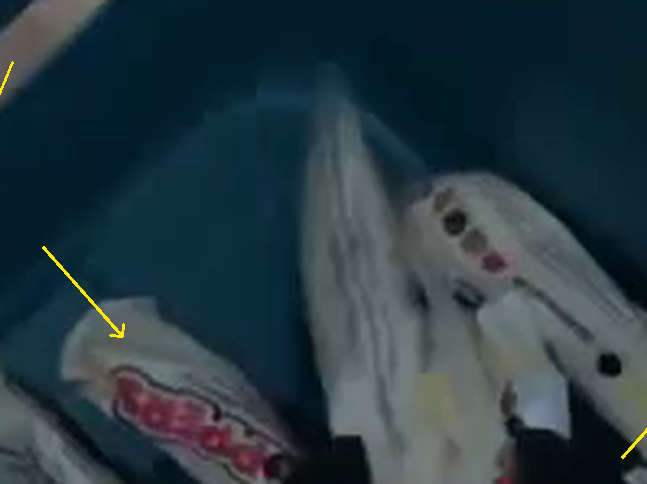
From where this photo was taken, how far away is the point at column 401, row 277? 188 mm
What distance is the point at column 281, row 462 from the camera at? 181 mm
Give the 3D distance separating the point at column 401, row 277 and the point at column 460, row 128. 36 mm
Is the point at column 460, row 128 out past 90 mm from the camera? Yep
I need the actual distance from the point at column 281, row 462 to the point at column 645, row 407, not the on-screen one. 64 mm
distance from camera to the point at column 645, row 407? 182 mm
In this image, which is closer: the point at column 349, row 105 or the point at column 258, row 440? The point at column 258, row 440
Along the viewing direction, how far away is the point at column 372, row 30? 200 mm
